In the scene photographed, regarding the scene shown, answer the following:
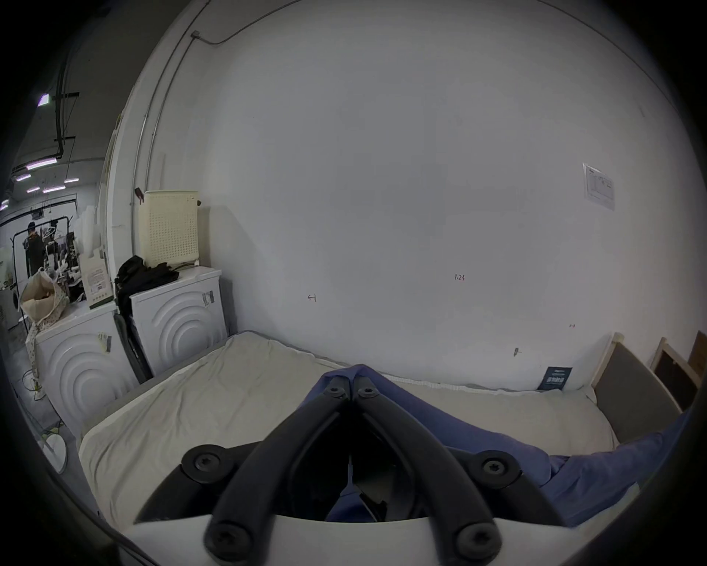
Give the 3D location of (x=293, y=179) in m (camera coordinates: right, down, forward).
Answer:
(-0.288, -0.500, 0.900)

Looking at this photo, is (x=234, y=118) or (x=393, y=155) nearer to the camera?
(x=393, y=155)

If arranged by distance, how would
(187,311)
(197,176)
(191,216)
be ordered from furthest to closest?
1. (197,176)
2. (191,216)
3. (187,311)

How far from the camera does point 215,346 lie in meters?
0.90

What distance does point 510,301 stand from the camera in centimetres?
68.3

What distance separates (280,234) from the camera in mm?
997

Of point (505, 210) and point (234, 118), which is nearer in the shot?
point (505, 210)

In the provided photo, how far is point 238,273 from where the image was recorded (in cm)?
118.2

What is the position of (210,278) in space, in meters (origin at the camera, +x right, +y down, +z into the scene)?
(-0.817, -0.033, 1.019)

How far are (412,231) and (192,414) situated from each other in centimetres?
105.6

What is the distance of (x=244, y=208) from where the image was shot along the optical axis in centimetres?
105.5

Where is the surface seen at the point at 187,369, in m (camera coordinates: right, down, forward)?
(-0.730, 0.375, 0.683)

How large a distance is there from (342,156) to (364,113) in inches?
8.98

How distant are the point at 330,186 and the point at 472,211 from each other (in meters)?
0.59

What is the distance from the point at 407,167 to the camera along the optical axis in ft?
2.35

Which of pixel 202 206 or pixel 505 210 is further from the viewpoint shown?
pixel 202 206

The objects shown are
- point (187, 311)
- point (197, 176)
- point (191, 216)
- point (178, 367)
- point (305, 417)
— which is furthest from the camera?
point (197, 176)

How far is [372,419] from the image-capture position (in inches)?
2.71

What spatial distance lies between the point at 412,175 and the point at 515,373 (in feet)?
3.21

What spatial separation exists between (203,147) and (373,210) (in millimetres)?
1473

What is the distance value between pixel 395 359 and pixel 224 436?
2.500ft

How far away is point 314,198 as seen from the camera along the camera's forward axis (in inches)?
34.86

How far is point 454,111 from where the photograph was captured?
58.1 cm
